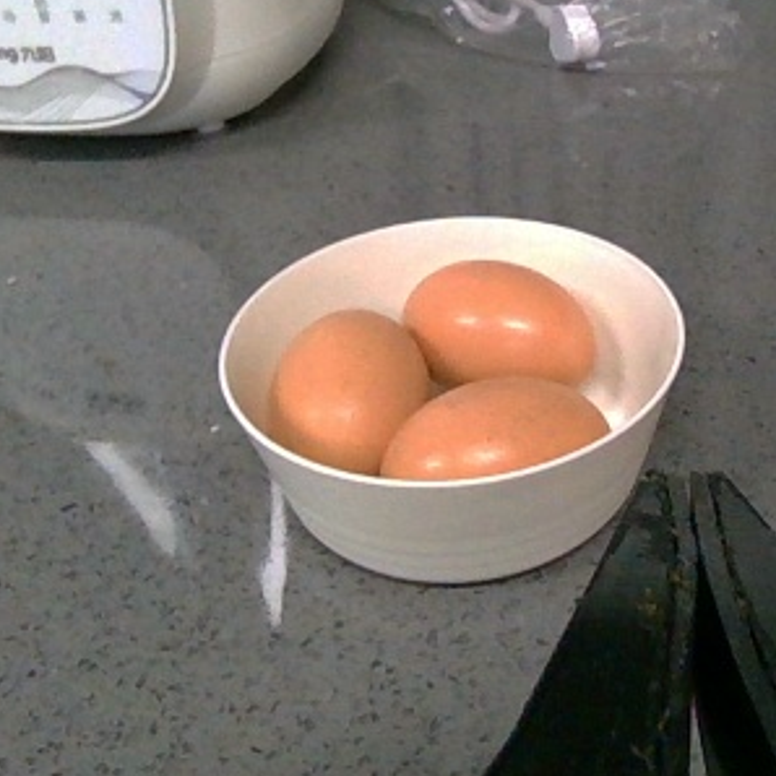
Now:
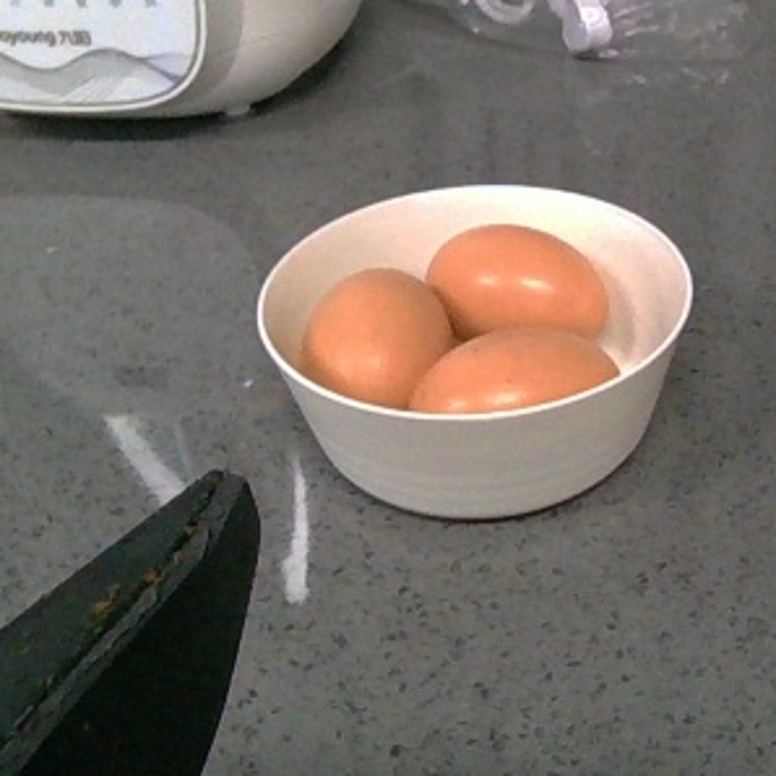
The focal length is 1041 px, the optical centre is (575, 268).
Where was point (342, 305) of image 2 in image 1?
[310, 354]
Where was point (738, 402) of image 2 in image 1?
[733, 448]
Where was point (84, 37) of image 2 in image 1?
[48, 54]
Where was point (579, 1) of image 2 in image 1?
[566, 11]
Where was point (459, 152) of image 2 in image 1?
[441, 171]
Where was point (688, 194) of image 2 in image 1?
[679, 216]
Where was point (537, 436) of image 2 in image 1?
[519, 501]
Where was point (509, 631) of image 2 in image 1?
[488, 711]
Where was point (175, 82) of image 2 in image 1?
[144, 100]
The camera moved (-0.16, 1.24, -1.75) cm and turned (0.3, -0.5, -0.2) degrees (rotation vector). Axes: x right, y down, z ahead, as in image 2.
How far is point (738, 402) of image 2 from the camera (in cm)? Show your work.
Match in image 1: (733, 448)
Lens distortion: small
Corrected for the turn = (733, 448) rotated by (-0.3, 0.5, 0.2) degrees = (742, 454)
Shift in y = 454 - 402 = 52 px
Pixels from centre = 454 - 268 = 186 px
Depth = (focal length × move down - pixels from centre × move ahead) / shift = (1041 × 1.24 - 186 × (-1.75)) / 52 = (1290.84 - (-325.5)) / 52 = 1616.34 / 52 = 31.1 cm
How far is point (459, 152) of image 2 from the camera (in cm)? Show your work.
Match in image 1: (441, 171)
Lens distortion: small
Corrected for the turn = (441, 171) rotated by (-0.3, 0.5, 0.2) degrees = (451, 176)
Shift in y = 176 - 152 = 24 px
Pixels from centre = 176 - 268 = -92 px
Depth = (focal length × move down - pixels from centre × move ahead) / shift = (1041 × 1.24 - (-92) × (-1.75)) / 24 = (1290.84 - 161) / 24 = 1129.84 / 24 = 47.1 cm
